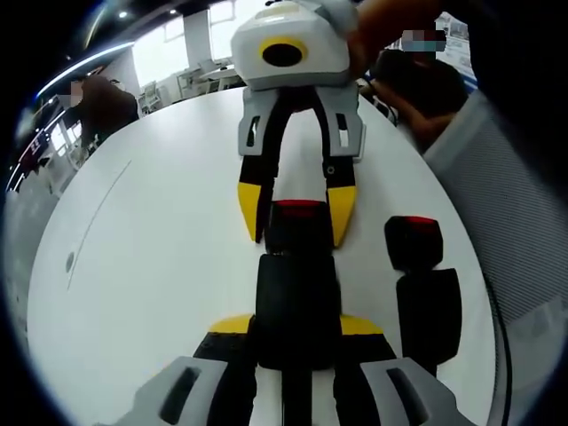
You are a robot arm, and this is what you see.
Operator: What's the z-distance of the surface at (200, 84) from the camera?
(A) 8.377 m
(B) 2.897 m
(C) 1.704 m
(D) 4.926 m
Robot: B
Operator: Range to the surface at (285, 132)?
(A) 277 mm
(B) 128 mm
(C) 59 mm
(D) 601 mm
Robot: A
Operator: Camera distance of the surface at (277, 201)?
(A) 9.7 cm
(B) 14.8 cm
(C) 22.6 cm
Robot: B
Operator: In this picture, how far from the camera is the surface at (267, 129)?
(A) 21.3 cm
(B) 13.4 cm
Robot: B
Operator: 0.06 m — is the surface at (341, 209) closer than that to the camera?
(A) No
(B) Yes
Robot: A
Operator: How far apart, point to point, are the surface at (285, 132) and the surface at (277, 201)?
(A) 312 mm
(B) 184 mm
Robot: B
